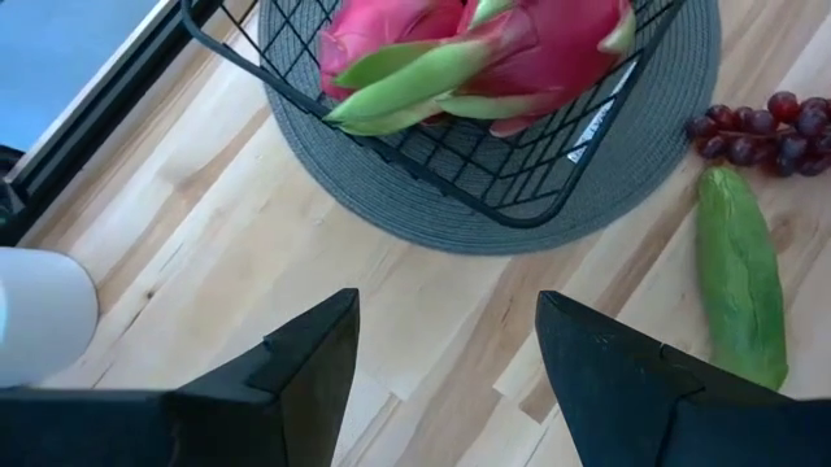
1. In gripper-forward terms, how far away is the cucumber from the tips? Use a full sentence.
Looking down the gripper's axis, the fingertips are behind the cucumber by 155 mm.
2. Where does the cucumber sit laterally compared with the fingertips? Use a full sentence.
Taken left-right from the claw, the cucumber is located 205 mm right.
